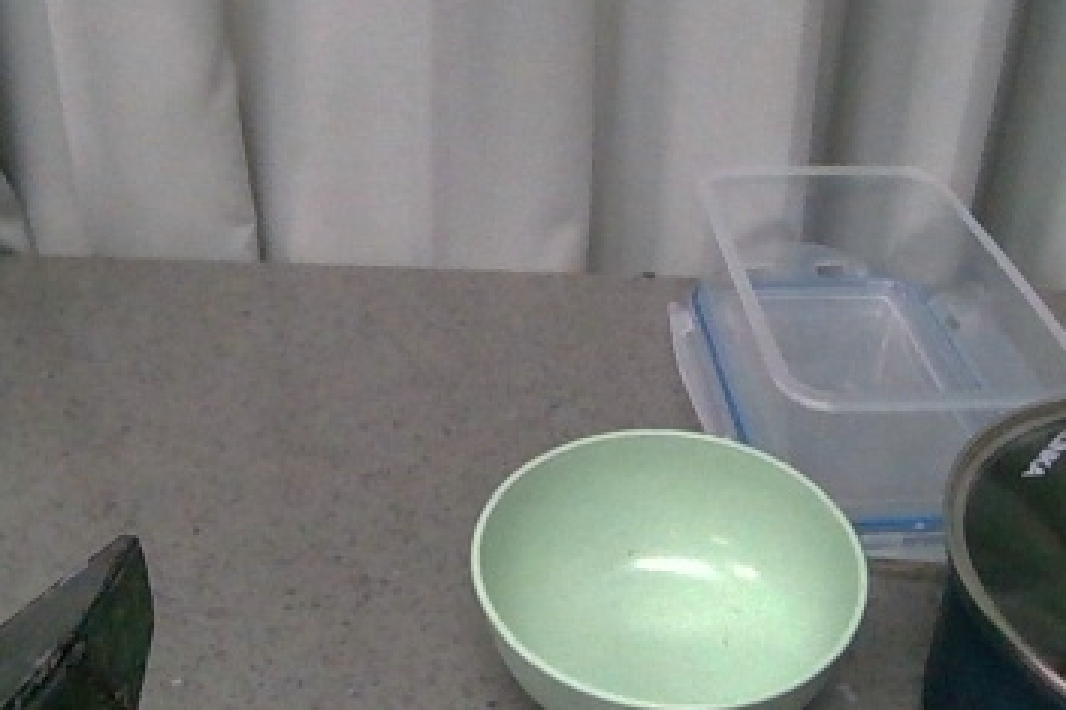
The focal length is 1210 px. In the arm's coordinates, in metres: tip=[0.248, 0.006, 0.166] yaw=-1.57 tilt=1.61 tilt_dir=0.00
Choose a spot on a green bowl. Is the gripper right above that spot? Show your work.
Green bowl: pixel (671, 590)
Where the gripper would land: below the image
Gap right in the image ~ 0.045 m
Gap up in the image ~ 0.286 m
Image right, in the arm's axes = (cos(yaw), sin(yaw)) = (cos(-1.57), sin(-1.57)) = (0.001, -1.000)
Image up, in the arm's axes = (-sin(yaw), cos(yaw)) = (1.000, 0.001)
Move = gap right * image right + gap up * image up = 0.045 * (0.001, -1.000) + 0.286 * (1.000, 0.001) = (0.286, -0.045) m
Target = tip + move = (0.248, 0.006) + (0.286, -0.045) = (0.534, -0.039) m
Distance to move = sqrt(0.286**2 + (-0.045)**2) = 0.290 m
Lined up (within 0.02 m)? 0.290 >= 0.02, so no
